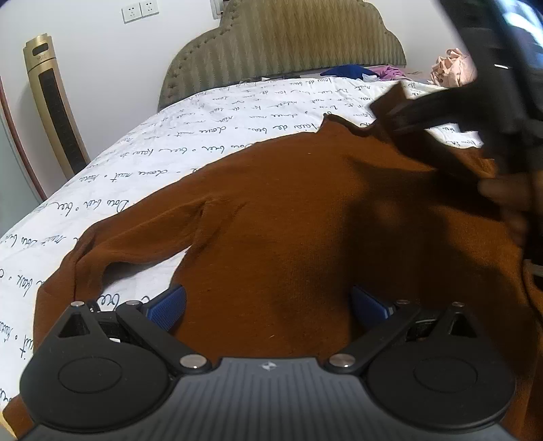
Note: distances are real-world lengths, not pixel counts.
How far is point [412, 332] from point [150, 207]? About 26.8 centimeters apart.
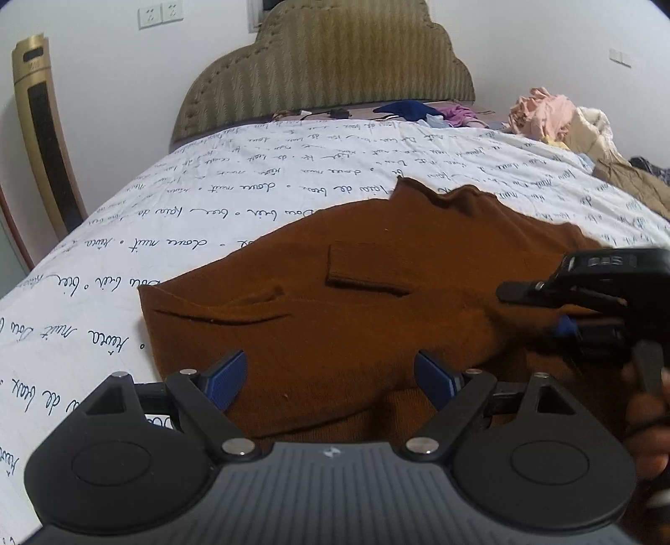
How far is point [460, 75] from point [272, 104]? About 154.7 centimeters apart.
